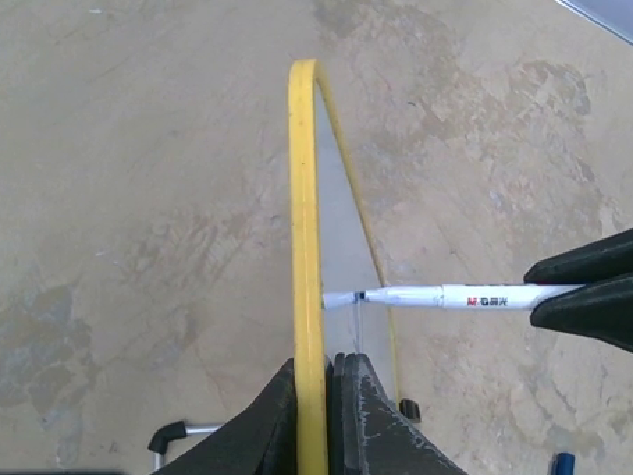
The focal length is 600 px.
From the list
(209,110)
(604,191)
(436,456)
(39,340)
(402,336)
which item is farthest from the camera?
(604,191)

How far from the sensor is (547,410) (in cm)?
41.9

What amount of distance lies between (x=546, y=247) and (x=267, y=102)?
0.830 feet

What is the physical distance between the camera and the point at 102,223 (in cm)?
42.4

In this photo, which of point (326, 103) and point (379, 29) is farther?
point (379, 29)

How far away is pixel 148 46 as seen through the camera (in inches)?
19.24

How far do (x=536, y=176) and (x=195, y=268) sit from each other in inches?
11.51

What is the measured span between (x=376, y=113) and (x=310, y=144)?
36.6 cm

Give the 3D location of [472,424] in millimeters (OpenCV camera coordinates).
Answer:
(110, 131, 406)

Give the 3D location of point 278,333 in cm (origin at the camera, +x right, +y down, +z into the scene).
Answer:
(-2.5, 6.6, 41.2)

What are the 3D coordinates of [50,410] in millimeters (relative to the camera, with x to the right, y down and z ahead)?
(-162, 106, 371)

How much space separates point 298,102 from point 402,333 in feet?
0.98

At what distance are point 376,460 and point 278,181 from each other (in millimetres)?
383

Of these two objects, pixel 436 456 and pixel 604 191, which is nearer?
pixel 436 456

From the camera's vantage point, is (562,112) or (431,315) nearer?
(431,315)

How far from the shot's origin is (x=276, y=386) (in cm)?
12.5

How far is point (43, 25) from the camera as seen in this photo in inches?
18.93

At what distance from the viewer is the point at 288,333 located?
1.356ft

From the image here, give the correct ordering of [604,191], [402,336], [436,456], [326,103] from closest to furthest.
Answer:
1. [436,456]
2. [326,103]
3. [402,336]
4. [604,191]

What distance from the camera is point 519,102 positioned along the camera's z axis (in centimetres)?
53.0

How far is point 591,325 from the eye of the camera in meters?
0.21

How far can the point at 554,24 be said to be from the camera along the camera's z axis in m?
0.58

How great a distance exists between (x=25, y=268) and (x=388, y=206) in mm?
258
